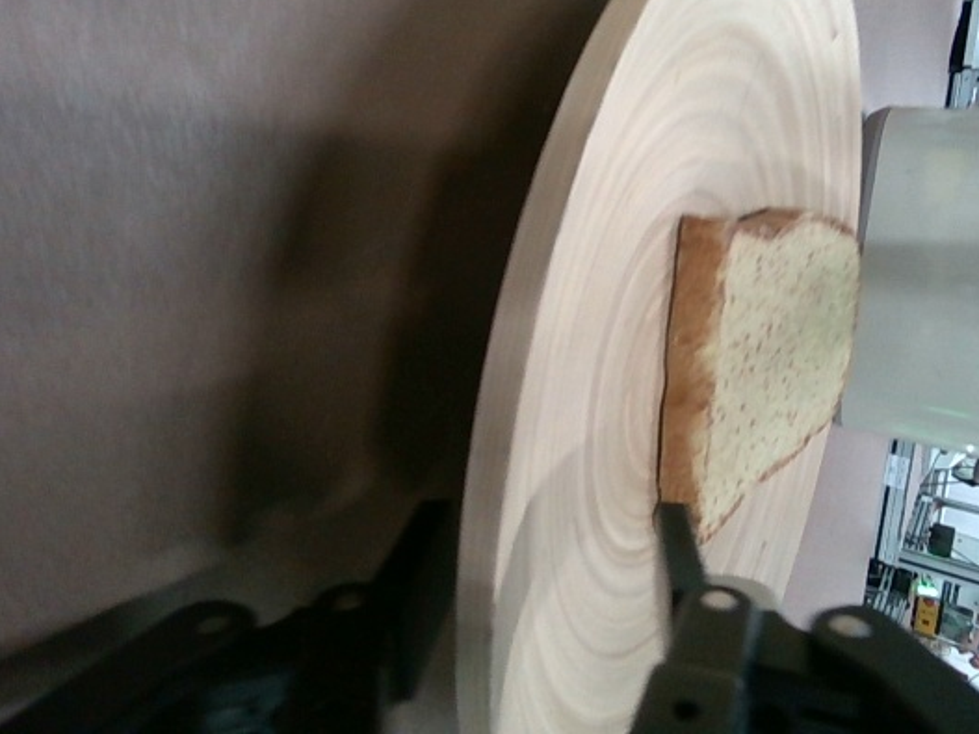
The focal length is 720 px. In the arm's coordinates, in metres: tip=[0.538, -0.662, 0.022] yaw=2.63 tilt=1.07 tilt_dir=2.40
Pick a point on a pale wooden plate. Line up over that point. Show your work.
Pale wooden plate: at (714, 97)
Spot straight below the gripper: (531, 560)
Gap right in the picture ≈ 0.105 m
Gap up in the picture ≈ 0.101 m
Picture right, in the arm's axes = (cos(yaw), sin(yaw)) = (cos(2.63), sin(2.63)) = (-0.872, 0.490)
Picture up, in the arm's axes = (-sin(yaw), cos(yaw)) = (-0.490, -0.872)
Move = gap right * picture right + gap up * picture up = 0.105 * (-0.872, 0.490) + 0.101 * (-0.490, -0.872) = (-0.141, -0.037) m
Target = tip + move = (0.538, -0.662) + (-0.141, -0.037) = (0.397, -0.699) m
Distance to move = sqrt((-0.141)^2 + (-0.037)^2) = 0.146 m
Lined up already (within 0.02 m)? 0.146 >= 0.02, so no
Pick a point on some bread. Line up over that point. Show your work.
Bread: at (764, 292)
Spot straight below the gripper: (531, 560)
Gap right in the picture ≈ 0.127 m
Gap up in the picture ≈ 0.033 m
Picture right, in the arm's axes = (cos(yaw), sin(yaw)) = (cos(2.63), sin(2.63)) = (-0.872, 0.490)
Picture up, in the arm's axes = (-sin(yaw), cos(yaw)) = (-0.490, -0.872)
Move = gap right * picture right + gap up * picture up = 0.127 * (-0.872, 0.490) + 0.033 * (-0.490, -0.872) = (-0.127, 0.033) m
Target = tip + move = (0.538, -0.662) + (-0.127, 0.033) = (0.411, -0.629) m
Distance to move = sqrt((-0.127)^2 + 0.033^2) = 0.131 m
Lined up already (within 0.02 m)? 0.131 >= 0.02, so no
